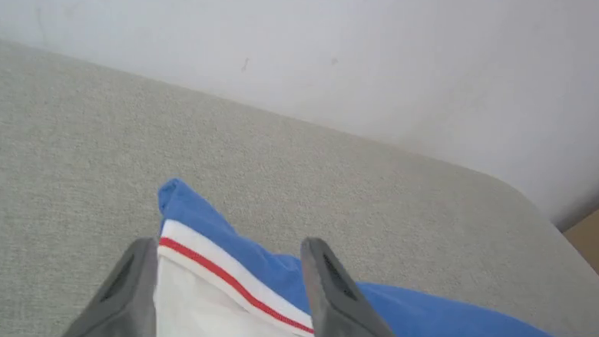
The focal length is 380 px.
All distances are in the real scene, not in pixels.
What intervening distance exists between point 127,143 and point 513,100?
0.708 m

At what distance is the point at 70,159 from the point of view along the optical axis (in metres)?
0.225

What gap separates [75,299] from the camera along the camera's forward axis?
0.165 m

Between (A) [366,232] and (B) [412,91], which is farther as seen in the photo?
(B) [412,91]

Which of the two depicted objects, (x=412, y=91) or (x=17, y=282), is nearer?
(x=17, y=282)

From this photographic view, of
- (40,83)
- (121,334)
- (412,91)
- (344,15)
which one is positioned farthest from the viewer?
(412,91)

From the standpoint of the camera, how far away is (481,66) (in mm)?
670

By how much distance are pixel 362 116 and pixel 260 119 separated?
34.2 cm

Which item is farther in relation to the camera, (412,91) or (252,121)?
(412,91)

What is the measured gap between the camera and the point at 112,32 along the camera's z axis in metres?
0.460

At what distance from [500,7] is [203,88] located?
0.445 metres

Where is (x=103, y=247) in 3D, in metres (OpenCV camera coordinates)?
(-0.106, 0.043, 0.190)

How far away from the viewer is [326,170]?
348 mm

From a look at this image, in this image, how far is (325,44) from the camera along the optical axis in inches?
22.10

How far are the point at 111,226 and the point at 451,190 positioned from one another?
35.4cm

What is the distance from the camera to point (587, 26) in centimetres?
66.2

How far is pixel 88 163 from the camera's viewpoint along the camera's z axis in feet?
0.756

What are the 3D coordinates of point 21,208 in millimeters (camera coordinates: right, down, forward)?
(-150, 21, 184)

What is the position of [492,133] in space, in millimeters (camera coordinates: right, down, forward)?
(371, -67, 798)

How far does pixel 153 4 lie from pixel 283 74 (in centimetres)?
20.5

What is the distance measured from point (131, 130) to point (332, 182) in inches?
6.76

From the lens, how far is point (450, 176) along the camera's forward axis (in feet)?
1.502

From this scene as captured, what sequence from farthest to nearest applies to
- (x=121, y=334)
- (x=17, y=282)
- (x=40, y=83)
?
(x=40, y=83) → (x=17, y=282) → (x=121, y=334)
